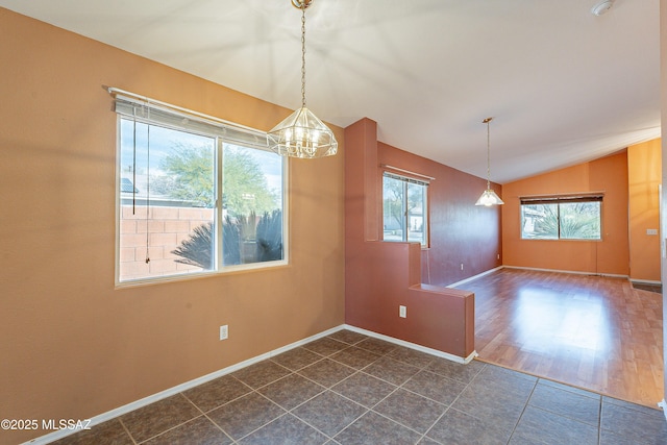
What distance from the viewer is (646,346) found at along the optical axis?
3133 mm

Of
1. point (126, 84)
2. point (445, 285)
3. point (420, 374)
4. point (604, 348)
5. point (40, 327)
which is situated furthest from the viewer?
point (445, 285)

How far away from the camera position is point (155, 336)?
2.15 m

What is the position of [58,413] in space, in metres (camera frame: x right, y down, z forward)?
(-1.64, 1.14, 1.77)

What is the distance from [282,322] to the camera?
9.83 ft

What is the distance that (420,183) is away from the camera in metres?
5.18

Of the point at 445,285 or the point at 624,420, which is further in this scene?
the point at 445,285

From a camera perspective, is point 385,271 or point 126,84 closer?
point 126,84

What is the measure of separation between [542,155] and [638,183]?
2.27 metres

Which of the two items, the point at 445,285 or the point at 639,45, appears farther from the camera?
the point at 445,285

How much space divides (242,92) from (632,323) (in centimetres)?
549

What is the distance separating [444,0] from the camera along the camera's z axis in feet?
6.18

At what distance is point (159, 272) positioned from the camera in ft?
7.38

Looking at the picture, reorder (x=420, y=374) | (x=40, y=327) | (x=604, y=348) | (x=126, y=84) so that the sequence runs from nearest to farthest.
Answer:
1. (x=40, y=327)
2. (x=126, y=84)
3. (x=420, y=374)
4. (x=604, y=348)

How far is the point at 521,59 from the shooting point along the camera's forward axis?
8.54 feet

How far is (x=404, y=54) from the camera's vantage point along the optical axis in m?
2.38

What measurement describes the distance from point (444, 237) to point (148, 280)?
5.00m

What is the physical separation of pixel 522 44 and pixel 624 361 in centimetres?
305

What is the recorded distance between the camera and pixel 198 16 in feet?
6.01

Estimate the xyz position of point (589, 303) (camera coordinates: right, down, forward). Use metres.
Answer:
(4.22, 1.34, 4.87)

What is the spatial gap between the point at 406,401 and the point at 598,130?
5476 mm

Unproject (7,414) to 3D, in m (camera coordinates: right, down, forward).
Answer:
(-1.79, 1.05, 1.62)

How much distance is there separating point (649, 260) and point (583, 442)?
22.7 feet
